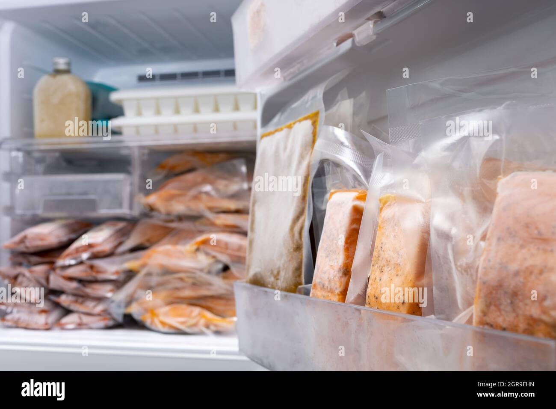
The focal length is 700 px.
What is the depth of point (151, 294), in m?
1.177
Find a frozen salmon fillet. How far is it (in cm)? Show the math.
Pixel: (400, 255)
Edges: (393, 310), (406, 197)
Apparent size = √((406 − 393)² + (310 − 197)²) = 114 px
Real size ≈ 11.5 cm
Depth = focal length × real size / apparent size = 700 × 11.5 / 114 = 70.6 cm
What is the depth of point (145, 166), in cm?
123.1
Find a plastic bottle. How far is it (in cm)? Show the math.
Pixel: (60, 102)
Edges: (55, 137), (66, 57)
Apparent size = √((66 − 55)² + (137 − 57)²) = 81 px
Real size ≈ 14.1 cm
Depth = focal length × real size / apparent size = 700 × 14.1 / 81 = 121.9 cm
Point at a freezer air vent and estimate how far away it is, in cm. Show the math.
Pixel: (187, 75)
Edges: (137, 79), (235, 72)
Apparent size = √((235 − 137)² + (79 − 72)²) = 98 px
Real size ≈ 18.8 cm
Depth = focal length × real size / apparent size = 700 × 18.8 / 98 = 134.3 cm
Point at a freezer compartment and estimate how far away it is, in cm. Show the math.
Pixel: (72, 195)
Edges: (14, 196), (131, 194)
Apparent size = √((131 − 14)² + (196 − 194)²) = 117 px
Real size ≈ 20.3 cm
Depth = focal length × real size / apparent size = 700 × 20.3 / 117 = 121.5 cm
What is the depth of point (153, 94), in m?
1.214
